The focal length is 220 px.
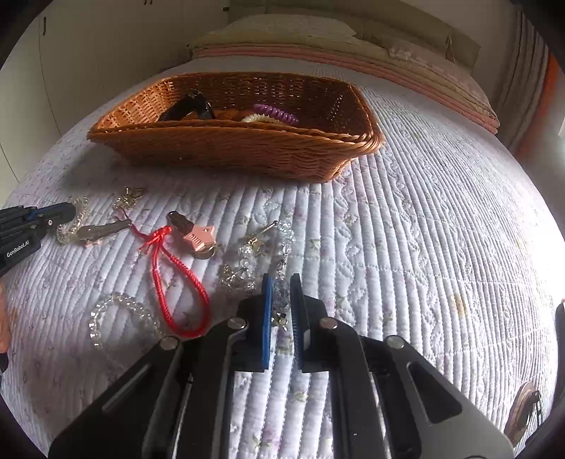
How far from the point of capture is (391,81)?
2.435ft

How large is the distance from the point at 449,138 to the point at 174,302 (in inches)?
23.43

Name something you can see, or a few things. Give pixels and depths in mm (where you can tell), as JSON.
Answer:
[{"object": "purple coil band", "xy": [275, 113]}, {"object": "crystal bead chain", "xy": [247, 261]}, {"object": "pink star hair clip", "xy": [198, 237], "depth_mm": 143}]

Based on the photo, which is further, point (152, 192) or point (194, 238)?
point (152, 192)

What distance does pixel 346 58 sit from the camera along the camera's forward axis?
72.6 cm

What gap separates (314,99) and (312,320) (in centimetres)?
27.5

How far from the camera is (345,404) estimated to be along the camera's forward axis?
0.042 meters

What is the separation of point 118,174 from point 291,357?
24.7cm

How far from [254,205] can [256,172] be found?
38mm

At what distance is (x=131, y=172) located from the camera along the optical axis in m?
0.193

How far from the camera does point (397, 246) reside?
16.0 cm

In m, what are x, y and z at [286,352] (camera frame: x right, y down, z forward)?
(0.003, 0.070, 0.110)

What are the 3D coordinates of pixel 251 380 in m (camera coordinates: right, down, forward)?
(-0.016, 0.083, 0.098)

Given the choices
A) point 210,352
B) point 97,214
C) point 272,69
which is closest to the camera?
point 210,352

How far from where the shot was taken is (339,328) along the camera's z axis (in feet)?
0.247

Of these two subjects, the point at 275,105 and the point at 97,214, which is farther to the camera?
the point at 275,105

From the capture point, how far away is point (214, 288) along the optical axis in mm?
131

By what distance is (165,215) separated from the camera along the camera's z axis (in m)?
0.162
